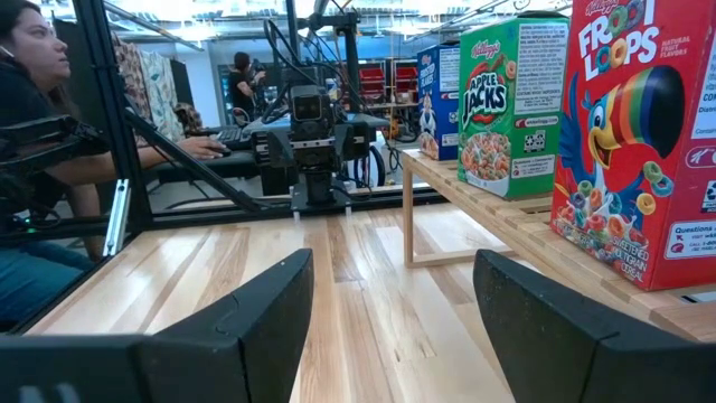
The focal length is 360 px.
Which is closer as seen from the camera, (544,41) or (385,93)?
(544,41)

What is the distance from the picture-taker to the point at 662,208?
135 millimetres

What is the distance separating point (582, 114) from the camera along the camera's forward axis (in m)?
0.170

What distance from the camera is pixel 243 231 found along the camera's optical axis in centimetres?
72.5

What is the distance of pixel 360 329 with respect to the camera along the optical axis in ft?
1.345

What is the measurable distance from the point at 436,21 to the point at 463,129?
4171 millimetres

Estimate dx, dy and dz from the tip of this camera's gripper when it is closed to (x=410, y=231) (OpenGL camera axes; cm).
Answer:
(6.1, -2.0, -41.6)

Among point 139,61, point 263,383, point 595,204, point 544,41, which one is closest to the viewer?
point 263,383

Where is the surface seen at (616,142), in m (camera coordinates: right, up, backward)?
(0.107, 0.026, -0.151)

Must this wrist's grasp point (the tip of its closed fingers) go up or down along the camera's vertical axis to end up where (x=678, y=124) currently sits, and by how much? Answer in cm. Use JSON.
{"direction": "up", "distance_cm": 4.6}

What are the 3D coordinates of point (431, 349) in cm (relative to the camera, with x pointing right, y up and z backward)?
(7.3, -14.8, -37.3)

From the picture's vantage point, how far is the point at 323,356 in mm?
372

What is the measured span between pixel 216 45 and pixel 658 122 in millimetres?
4908

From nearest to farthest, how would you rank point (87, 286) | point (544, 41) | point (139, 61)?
1. point (544, 41)
2. point (87, 286)
3. point (139, 61)

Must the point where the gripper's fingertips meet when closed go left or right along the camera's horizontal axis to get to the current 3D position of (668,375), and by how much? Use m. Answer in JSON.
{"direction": "right", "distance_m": 0.028}

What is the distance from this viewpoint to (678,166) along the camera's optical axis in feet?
0.419

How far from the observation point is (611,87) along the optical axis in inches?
5.92

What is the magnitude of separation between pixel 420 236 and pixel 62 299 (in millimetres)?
549

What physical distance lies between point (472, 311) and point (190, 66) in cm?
484.7

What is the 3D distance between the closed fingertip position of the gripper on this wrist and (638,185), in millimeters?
109

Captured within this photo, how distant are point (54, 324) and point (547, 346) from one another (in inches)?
22.85

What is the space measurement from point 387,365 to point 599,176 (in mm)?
268

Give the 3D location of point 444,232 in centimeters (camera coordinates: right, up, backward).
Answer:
(15.2, -5.0, -65.9)

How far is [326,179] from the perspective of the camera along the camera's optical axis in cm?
77.2

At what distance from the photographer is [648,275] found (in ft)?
0.471

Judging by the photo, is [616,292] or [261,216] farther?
[261,216]

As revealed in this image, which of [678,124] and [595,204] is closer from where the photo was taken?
[678,124]
